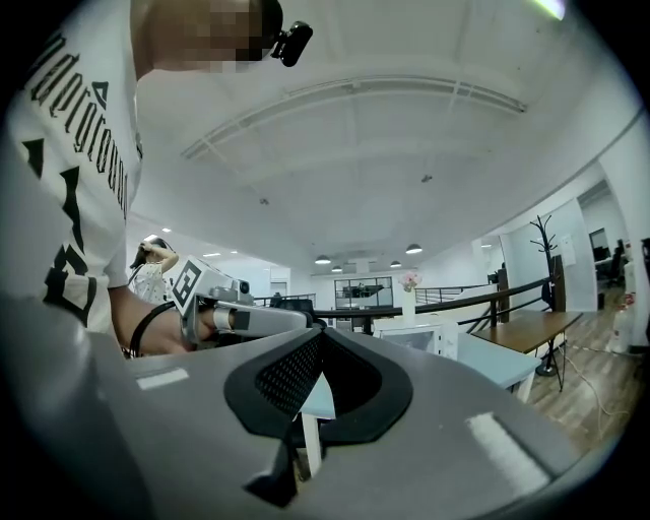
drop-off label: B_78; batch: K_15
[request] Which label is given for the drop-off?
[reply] The drop-off label is B_78.
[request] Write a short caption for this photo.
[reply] Fisheye view of a bright open office
[request] Tell me the distance from the camera to the surface at (303, 204).
[reply] 13.4 feet
[request] In terms of distance from the camera, by what margin does the surface at (438, 131) exceed the point seen at (421, 340)?
[reply] 3.7 feet
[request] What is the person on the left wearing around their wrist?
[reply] There is a black band around the person's wrist.
[request] Distance of the surface at (303, 204) relative to the point seen at (421, 340)?
[reply] 13.1 feet
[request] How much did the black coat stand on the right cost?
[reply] I can't tell what the coat stand cost from a photo.
[request] Depth of the surface at (362, 179) from the viewer?
[reply] 10.6 feet
